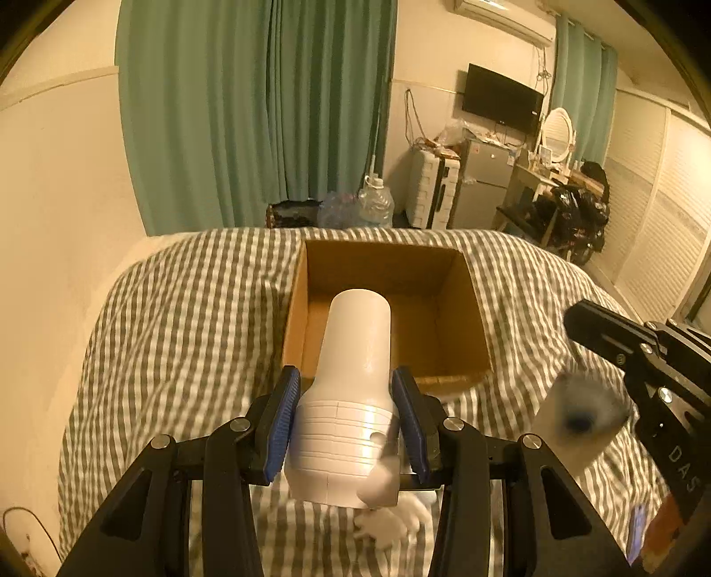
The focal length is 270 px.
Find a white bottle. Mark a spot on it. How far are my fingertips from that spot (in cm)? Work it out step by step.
Where the fingertips would meet: pixel (349, 374), depth ≈ 13.1 cm
White bottle: pixel (346, 413), depth ≈ 8.7 cm
Ahead = object depth - fingertip depth = 8.7 - 13.1 = -4.4 cm
Right of the fingertips ≈ -0.1 cm
Down from the fingertips ≈ 0.3 cm
Total distance = sqrt(ahead^2 + right^2 + down^2) = sqrt((-4.4)^2 + (-0.1)^2 + 0.3^2) = 4.4 cm
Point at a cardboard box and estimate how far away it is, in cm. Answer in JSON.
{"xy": [438, 337], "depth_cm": 38.4}
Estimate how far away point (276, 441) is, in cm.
7.4
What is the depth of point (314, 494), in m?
0.07
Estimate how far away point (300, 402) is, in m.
0.10
